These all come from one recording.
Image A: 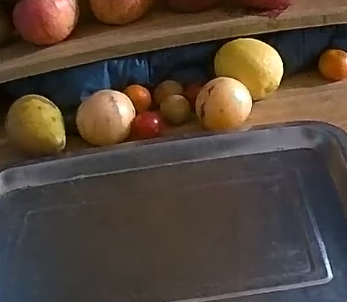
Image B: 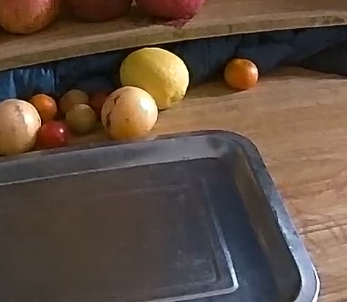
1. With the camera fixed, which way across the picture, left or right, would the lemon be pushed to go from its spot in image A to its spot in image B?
Left.
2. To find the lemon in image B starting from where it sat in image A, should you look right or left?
Left.
